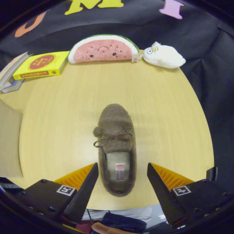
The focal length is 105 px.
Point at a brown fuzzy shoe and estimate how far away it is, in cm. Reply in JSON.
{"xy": [116, 148], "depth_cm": 19.9}
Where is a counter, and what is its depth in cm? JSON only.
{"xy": [62, 114], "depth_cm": 27.5}
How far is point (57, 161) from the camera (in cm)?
21.2
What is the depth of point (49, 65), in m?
0.291
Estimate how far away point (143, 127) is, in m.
0.300
